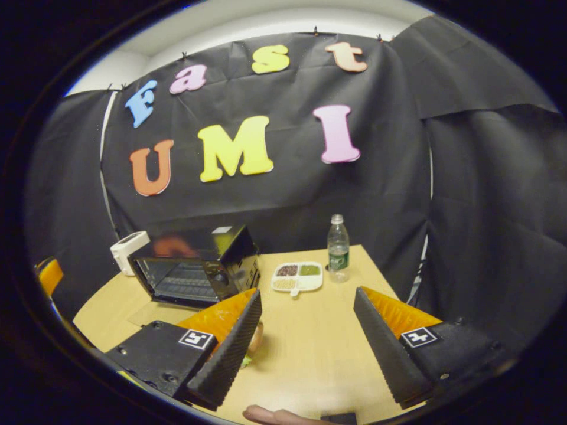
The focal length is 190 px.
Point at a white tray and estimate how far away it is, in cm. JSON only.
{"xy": [307, 282], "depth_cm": 53.9}
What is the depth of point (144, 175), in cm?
70.9
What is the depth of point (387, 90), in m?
0.661
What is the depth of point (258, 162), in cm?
78.8
